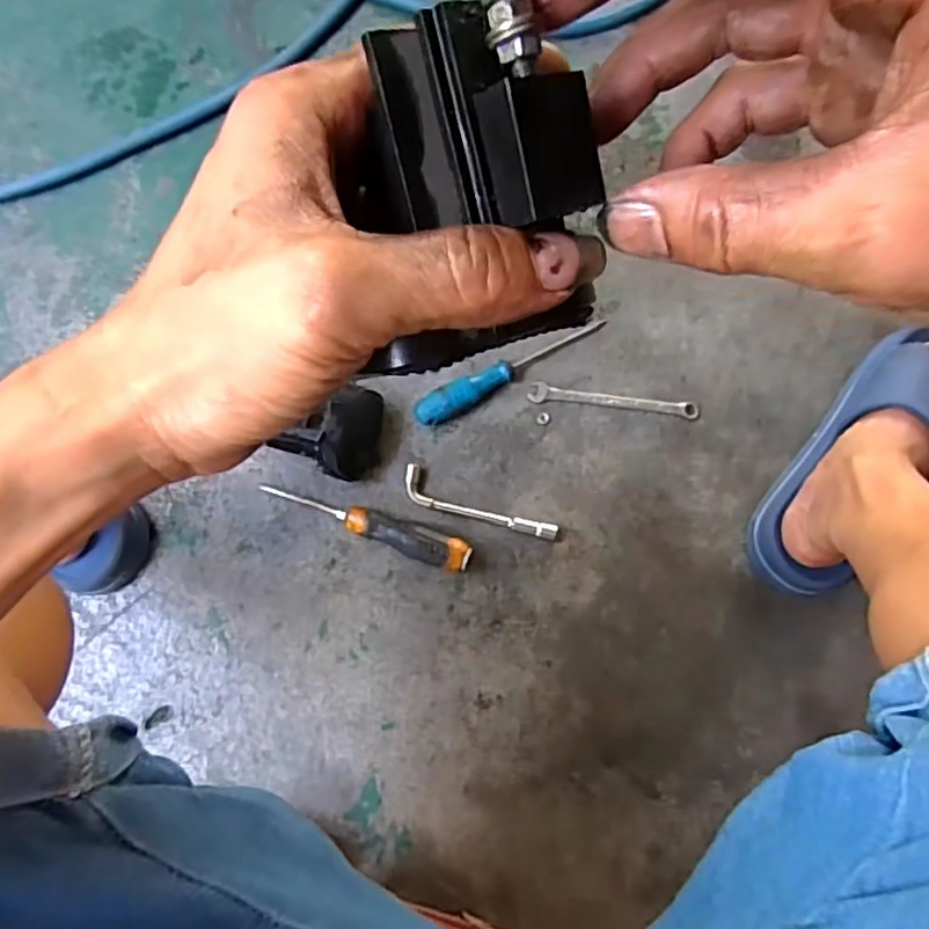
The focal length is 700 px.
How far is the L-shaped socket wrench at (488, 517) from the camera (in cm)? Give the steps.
Edge pixels: (404, 474), (557, 540)
Real span across the view ~ 15.1 cm
Span in the image = sqrt((557 - 404)**2 + (540 - 474)**2) = 167 px
Depth = focal length * real span / span in the image = 700 * 15.1 / 167 = 63.3 cm
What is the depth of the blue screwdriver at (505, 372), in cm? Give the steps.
Edge pixels: (416, 418), (606, 323)
Real span across the view ~ 20.0 cm
Span in the image = sqrt((606 - 416)**2 + (418 - 323)**2) = 212 px
Depth = focal length * real span / span in the image = 700 * 20.0 / 212 = 66.0 cm
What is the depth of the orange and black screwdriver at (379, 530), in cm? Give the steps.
Edge pixels: (263, 485), (470, 560)
Real span across the view ~ 19.8 cm
Span in the image = sqrt((470 - 263)**2 + (560 - 485)**2) = 220 px
Depth = focal length * real span / span in the image = 700 * 19.8 / 220 = 63.0 cm
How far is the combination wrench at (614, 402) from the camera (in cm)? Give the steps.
Edge pixels: (528, 392), (700, 410)
Real span across the view ~ 16.2 cm
Span in the image = sqrt((700 - 528)**2 + (410 - 392)**2) = 173 px
Depth = focal length * real span / span in the image = 700 * 16.2 / 173 = 65.5 cm
